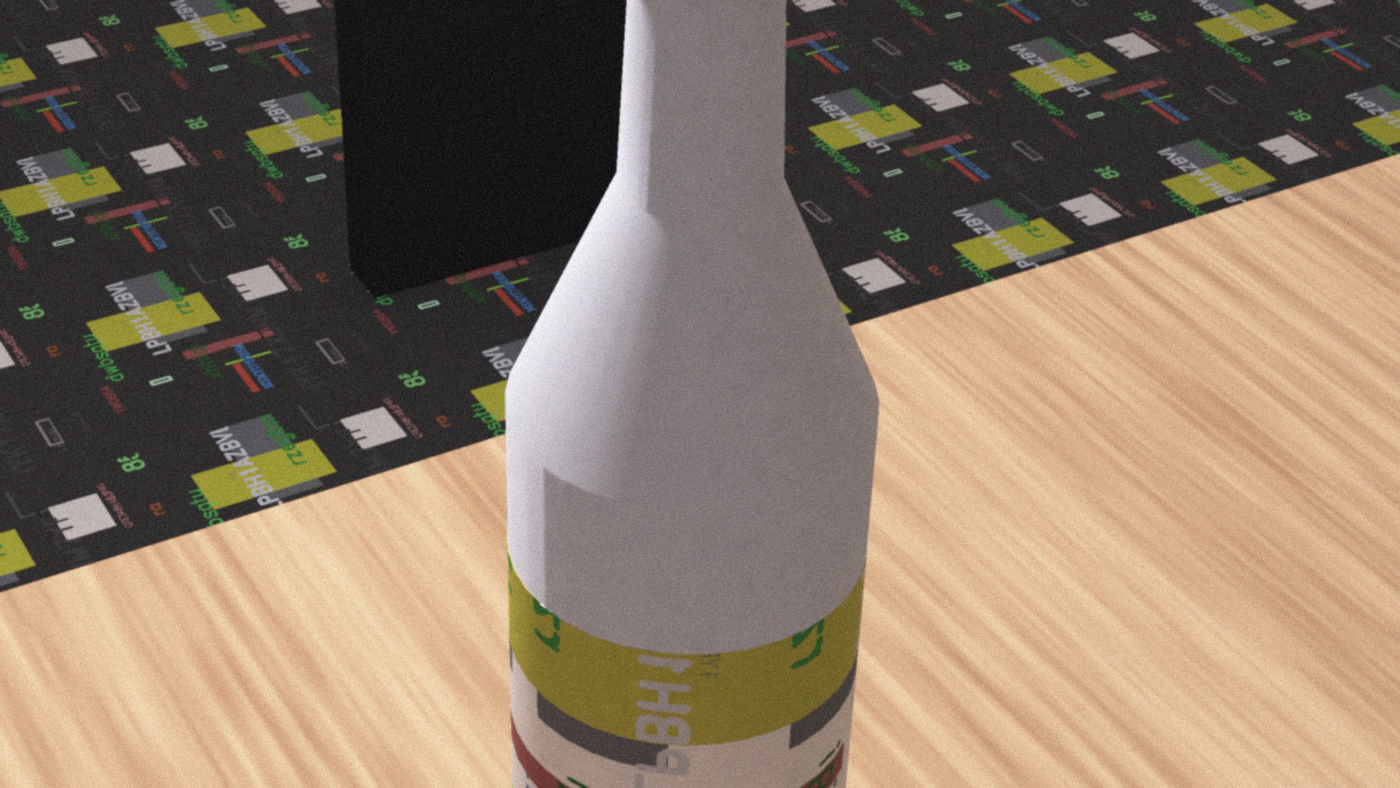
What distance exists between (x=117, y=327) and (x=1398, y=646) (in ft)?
4.75

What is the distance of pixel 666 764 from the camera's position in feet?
1.69

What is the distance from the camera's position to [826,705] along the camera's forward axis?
524 millimetres

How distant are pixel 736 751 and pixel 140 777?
0.747 feet

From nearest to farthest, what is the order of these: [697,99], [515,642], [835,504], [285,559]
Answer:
[697,99]
[835,504]
[515,642]
[285,559]

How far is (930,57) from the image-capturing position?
2430 mm

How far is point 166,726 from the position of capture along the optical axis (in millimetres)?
690

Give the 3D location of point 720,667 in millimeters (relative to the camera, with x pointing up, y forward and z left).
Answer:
(-55, 498, -4)

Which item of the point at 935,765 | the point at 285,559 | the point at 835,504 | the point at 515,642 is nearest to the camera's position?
the point at 835,504

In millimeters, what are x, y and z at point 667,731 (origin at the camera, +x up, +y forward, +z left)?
(-69, 508, 7)

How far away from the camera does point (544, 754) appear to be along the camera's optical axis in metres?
0.53

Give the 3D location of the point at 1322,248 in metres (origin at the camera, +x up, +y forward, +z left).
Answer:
(0.053, 0.915, -0.229)

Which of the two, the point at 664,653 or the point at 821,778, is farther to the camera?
the point at 821,778

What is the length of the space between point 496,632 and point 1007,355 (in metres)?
0.22

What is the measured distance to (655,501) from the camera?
475 millimetres

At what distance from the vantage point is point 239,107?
2307mm

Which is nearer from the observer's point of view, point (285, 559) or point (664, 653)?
point (664, 653)

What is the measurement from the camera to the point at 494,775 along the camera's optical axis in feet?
2.23

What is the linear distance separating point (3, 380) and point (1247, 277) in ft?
4.21

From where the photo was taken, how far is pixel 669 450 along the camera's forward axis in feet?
1.55

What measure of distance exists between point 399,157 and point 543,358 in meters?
1.53

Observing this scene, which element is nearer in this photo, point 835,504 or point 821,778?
point 835,504

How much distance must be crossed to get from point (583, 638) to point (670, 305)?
76mm
